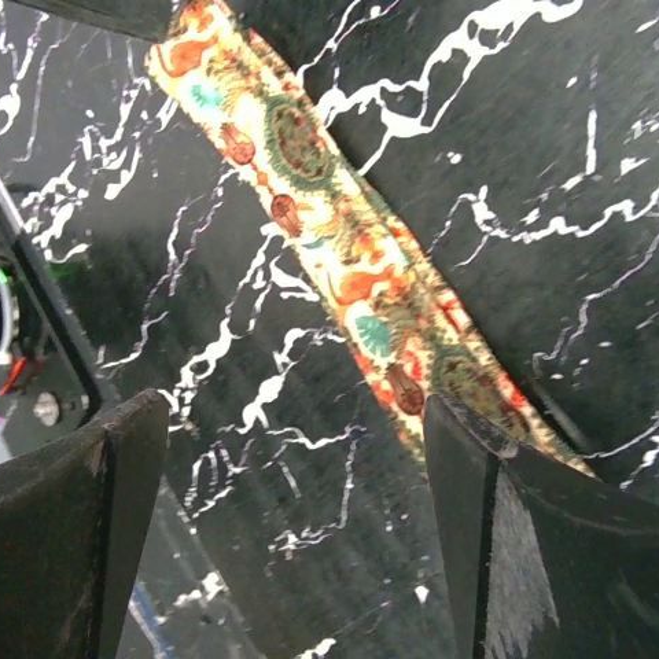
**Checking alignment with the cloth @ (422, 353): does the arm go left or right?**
right

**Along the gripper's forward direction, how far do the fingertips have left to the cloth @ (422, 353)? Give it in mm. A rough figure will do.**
approx. 37 mm

